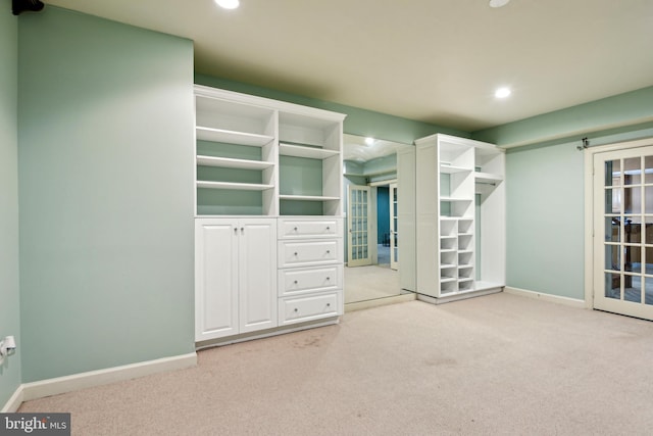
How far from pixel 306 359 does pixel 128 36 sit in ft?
9.23

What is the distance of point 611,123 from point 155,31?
15.7 ft

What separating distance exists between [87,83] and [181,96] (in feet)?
1.94

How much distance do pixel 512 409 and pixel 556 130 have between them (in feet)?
12.2

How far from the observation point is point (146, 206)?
7.53ft

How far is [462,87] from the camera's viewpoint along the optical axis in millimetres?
3395

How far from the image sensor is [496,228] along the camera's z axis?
4934 millimetres

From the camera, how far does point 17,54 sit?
6.49 ft

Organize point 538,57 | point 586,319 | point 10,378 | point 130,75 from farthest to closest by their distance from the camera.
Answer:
1. point 586,319
2. point 538,57
3. point 130,75
4. point 10,378

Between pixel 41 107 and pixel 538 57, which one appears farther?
pixel 538 57

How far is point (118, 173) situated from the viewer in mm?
2221

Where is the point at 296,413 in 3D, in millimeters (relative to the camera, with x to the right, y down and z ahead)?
(-178, 1151, 1831)

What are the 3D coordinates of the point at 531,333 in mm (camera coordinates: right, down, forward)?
(2062, 1162, 3123)

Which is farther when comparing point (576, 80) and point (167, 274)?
point (576, 80)

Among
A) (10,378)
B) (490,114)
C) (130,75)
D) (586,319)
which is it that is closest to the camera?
(10,378)

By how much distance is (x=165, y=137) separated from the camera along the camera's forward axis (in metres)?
2.37

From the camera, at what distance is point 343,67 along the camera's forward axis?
2936mm

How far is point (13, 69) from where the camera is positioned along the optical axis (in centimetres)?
193

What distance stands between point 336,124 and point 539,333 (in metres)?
3.01

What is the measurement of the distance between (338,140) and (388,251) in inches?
290

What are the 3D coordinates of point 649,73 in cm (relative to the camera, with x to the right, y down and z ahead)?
(316, -142, 303)

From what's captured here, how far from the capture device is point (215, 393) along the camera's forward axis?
2039mm

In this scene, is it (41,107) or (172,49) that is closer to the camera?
(41,107)
